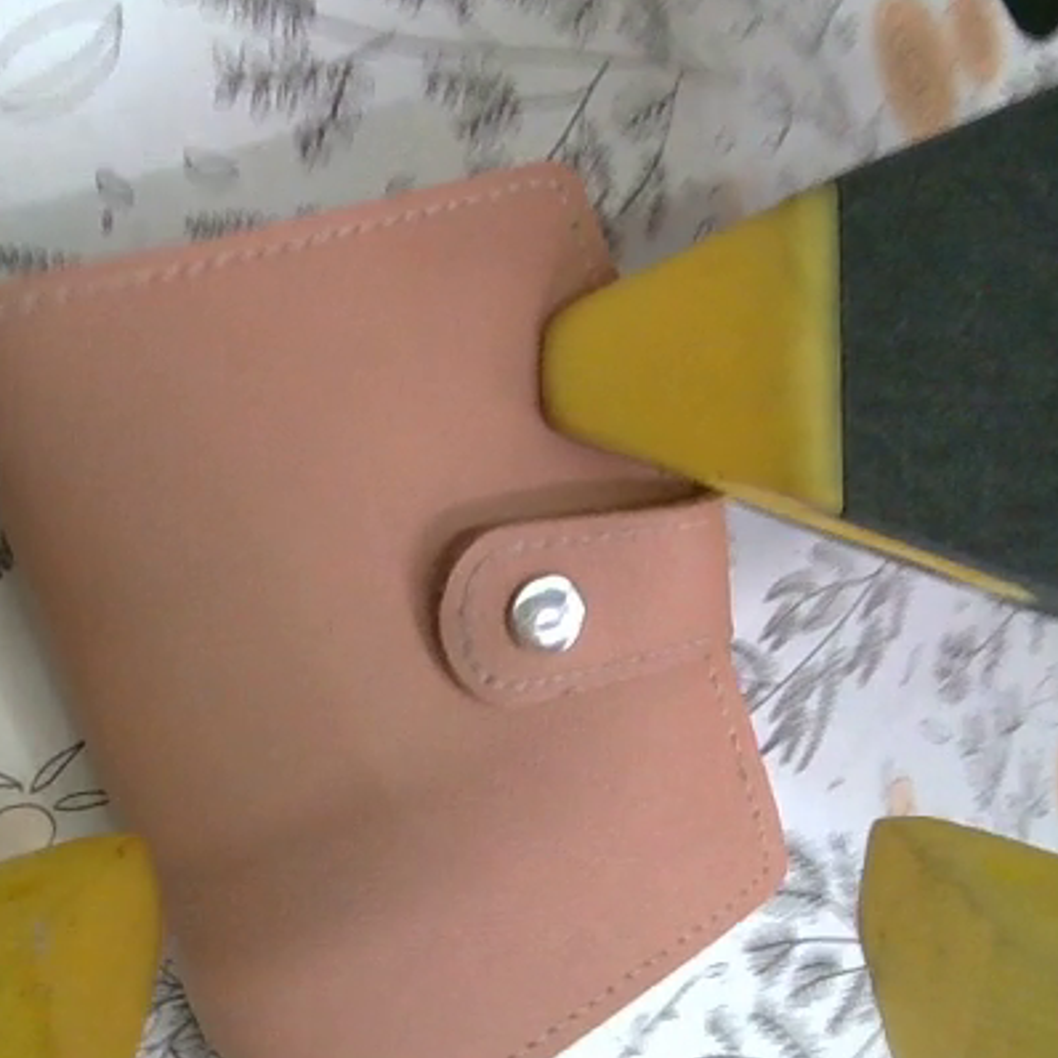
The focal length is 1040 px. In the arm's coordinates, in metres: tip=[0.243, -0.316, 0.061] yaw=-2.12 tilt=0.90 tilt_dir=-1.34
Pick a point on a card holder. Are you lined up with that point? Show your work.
Card holder: pixel (389, 641)
Going straight down, the gripper lands at: (336, 836)
Offset right in the image ≈ 0.005 m
Offset up in the image ≈ 0.022 m
Image right, in the arm's axes = (cos(yaw), sin(yaw)) = (cos(-2.12), sin(-2.12)) = (-0.522, -0.853)
Image up, in the arm's axes = (-sin(yaw), cos(yaw)) = (0.853, -0.522)
Move = offset right · image right + offset up · image up = 0.005 · (-0.522, -0.853) + 0.022 · (0.853, -0.522) = (0.016, -0.016) m
Goal = tip + move = (0.243, -0.316) + (0.016, -0.016) = (0.259, -0.332) m
Distance to move = √(0.016² + (-0.016)²) = 0.023 m
Lined up (within 0.02 m)? 0.023 ≥ 0.02, so no
